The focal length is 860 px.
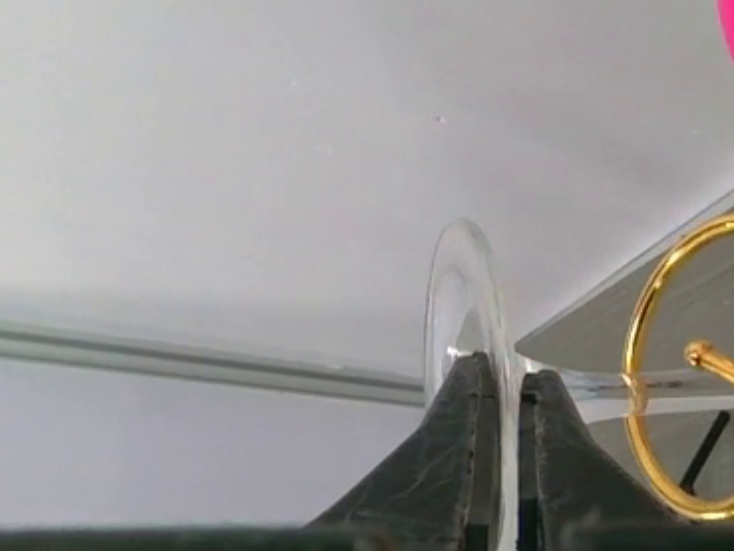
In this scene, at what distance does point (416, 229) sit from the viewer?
0.726 meters

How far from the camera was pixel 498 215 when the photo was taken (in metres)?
0.702

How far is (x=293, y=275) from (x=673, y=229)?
1.124 ft

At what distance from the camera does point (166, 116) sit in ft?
1.997

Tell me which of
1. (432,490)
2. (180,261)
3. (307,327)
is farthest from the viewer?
(307,327)

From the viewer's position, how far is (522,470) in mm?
96

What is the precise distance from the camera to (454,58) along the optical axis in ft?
1.761

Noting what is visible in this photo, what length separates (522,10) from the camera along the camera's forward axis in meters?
0.495

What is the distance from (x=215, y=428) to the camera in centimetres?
97.0

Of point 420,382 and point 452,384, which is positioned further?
point 420,382

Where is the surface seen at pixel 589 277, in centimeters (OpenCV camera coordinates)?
(20.9, 0.2, 78.9)

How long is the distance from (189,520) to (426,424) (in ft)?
2.816

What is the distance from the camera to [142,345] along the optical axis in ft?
3.129

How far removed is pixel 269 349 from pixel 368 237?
0.871 ft

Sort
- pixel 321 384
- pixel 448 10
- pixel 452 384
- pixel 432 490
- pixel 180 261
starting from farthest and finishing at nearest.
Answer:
pixel 321 384, pixel 180 261, pixel 448 10, pixel 452 384, pixel 432 490

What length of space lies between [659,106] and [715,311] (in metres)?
0.171

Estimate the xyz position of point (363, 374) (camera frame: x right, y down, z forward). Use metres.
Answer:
(-0.001, 0.117, 1.025)

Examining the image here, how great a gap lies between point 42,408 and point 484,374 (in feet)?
2.811

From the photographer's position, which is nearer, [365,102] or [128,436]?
[365,102]

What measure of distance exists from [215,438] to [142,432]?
0.243ft

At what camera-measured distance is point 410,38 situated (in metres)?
0.523

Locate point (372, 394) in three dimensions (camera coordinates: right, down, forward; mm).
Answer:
(10, 142, 1034)

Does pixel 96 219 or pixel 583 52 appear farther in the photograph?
pixel 96 219
